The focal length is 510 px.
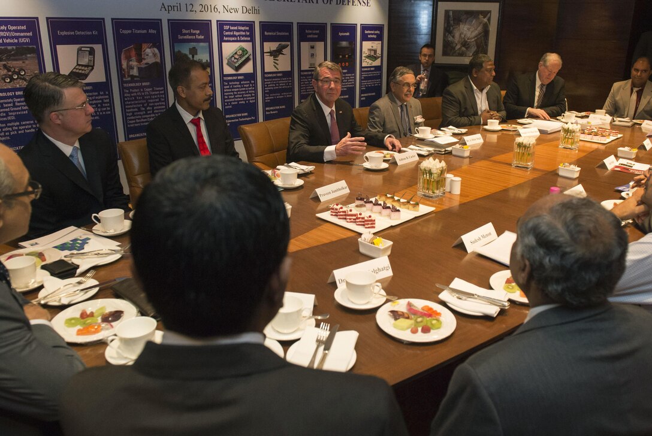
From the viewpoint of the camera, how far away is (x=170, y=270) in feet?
2.25

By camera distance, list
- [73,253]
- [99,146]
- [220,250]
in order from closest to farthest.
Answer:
[220,250]
[73,253]
[99,146]

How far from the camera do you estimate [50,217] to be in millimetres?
2748

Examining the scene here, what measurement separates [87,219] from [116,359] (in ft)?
5.71

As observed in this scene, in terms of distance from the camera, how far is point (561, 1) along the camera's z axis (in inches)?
290

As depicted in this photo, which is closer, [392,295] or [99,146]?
[392,295]

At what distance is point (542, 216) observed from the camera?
118cm

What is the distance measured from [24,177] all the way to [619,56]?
780cm

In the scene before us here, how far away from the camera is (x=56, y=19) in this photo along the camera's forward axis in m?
4.09

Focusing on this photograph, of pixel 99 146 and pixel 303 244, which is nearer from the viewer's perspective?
pixel 303 244

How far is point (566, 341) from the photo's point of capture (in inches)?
43.8

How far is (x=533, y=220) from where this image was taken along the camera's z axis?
1.19 m

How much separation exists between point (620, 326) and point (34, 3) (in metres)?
4.49

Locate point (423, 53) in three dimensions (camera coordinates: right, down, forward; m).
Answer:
(1.32, -2.23, 6.88)

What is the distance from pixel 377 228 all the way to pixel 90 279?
1.20 m

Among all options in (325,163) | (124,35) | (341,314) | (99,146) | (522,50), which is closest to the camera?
(341,314)

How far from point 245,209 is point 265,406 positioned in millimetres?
267

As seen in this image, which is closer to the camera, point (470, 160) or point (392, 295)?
point (392, 295)

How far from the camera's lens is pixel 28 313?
149 centimetres

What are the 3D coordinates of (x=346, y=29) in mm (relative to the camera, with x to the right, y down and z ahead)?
(247, -2330, 6266)

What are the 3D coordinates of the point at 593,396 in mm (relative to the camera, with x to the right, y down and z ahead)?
(567, 378, 1077)

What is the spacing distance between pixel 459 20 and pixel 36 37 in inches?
209

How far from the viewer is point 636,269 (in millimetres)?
1802
